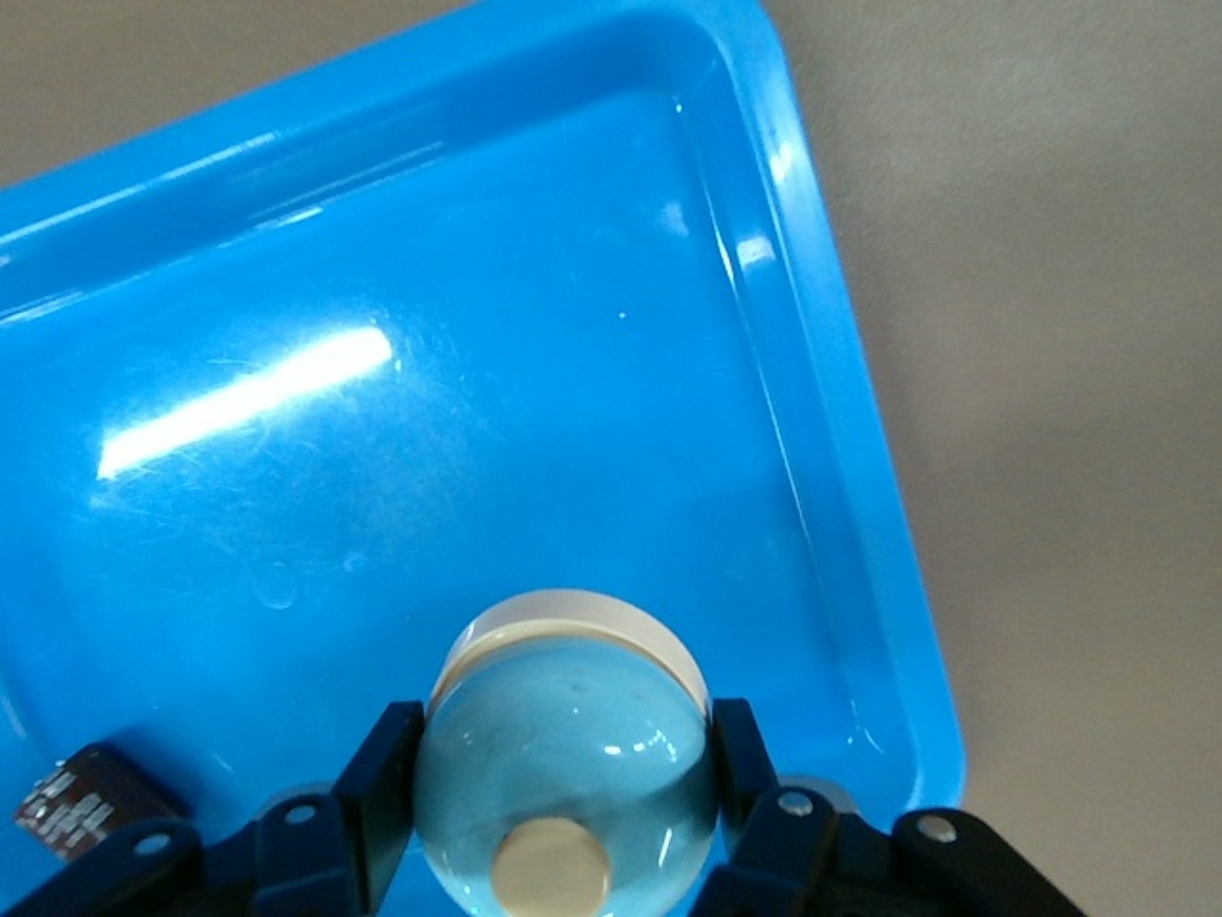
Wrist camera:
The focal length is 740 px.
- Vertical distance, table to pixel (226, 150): 0.035 m
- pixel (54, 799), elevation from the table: 0.027 m
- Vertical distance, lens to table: 0.229 m
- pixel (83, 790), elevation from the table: 0.023 m
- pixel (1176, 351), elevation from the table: 0.000 m
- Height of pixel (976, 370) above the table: 0.000 m
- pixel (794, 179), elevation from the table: 0.031 m
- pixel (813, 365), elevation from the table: 0.031 m
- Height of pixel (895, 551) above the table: 0.031 m
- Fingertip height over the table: 0.081 m
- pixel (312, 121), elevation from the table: 0.034 m
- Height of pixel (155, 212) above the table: 0.024 m
